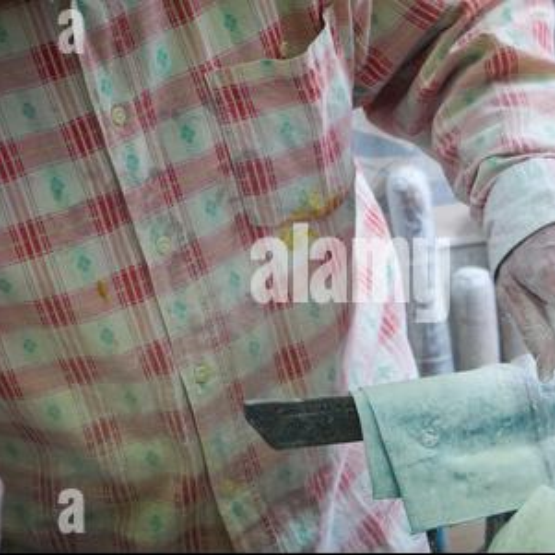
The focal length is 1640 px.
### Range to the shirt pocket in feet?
3.9 ft.

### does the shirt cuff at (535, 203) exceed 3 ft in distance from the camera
Yes.

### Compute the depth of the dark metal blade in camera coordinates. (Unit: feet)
3.7 ft.

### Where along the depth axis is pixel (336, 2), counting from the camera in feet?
3.9 ft.

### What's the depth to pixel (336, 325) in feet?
4.1 ft.

